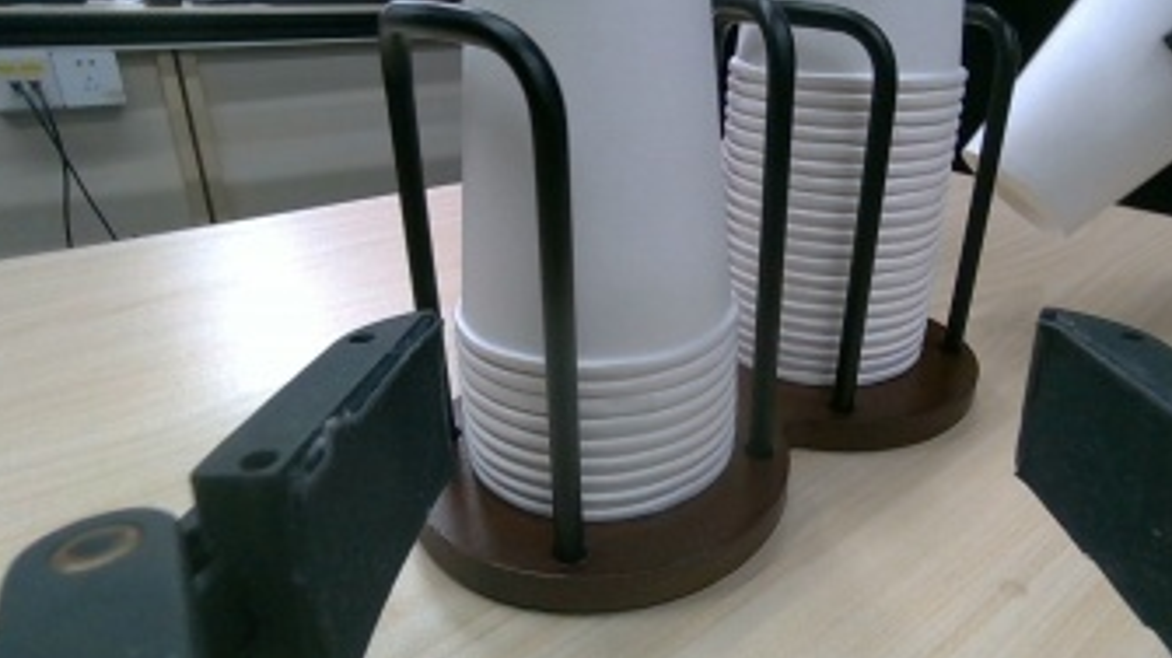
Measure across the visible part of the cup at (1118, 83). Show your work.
Physical size ≈ 6.5 cm
Endpoints: (1069, 12), (1170, 160)
Size in the image = √((1170 − 1069)² + (160 − 12)²) = 179 px
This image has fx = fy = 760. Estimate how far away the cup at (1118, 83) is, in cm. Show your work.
Distance from the camera = focal length × physical size ÷ size in the image = 760 × 6.5 ÷ 179 = 27.6 cm
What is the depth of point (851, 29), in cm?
19.4
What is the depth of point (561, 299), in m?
0.148
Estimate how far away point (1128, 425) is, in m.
0.076
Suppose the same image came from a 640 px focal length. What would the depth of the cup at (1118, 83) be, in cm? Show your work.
Distance from the camera = focal length × physical size ÷ size in the image = 640 × 6.5 ÷ 179 = 23.2 cm
